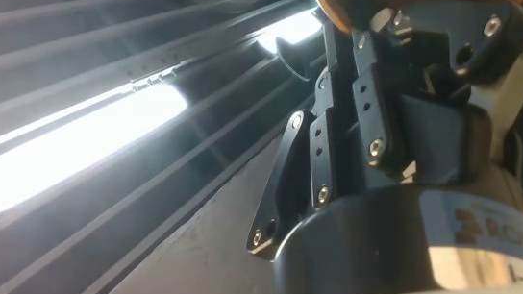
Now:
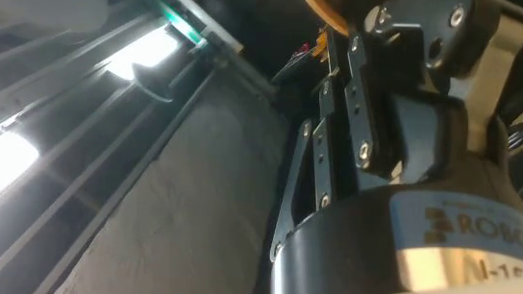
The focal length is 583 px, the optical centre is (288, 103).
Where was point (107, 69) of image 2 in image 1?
[256, 40]
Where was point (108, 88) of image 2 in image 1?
[254, 58]
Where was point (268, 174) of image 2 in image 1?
hidden
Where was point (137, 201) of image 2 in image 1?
[262, 166]
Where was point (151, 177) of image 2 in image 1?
[277, 146]
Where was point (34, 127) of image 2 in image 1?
[185, 81]
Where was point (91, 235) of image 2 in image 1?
[217, 187]
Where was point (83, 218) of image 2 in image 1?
[212, 170]
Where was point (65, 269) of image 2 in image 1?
[190, 211]
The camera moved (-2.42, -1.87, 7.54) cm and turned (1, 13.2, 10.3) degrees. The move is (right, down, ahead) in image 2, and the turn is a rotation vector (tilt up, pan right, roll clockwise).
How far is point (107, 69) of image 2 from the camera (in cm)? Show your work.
In image 1: (256, 40)
Lens distortion: small
Corrected for the turn = (256, 40) rotated by (-1, -13.2, -10.3) degrees = (107, 67)
Shift in y = 67 - 69 = -2 px, too small to triangulate
Estimated depth ≈ 329.6 cm
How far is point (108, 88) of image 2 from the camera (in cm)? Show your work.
In image 1: (254, 58)
Lens distortion: small
Corrected for the turn = (254, 58) rotated by (-1, -13.2, -10.3) degrees = (109, 86)
Shift in y = 86 - 88 = -2 px, too small to triangulate
Estimated depth ≈ 324.0 cm
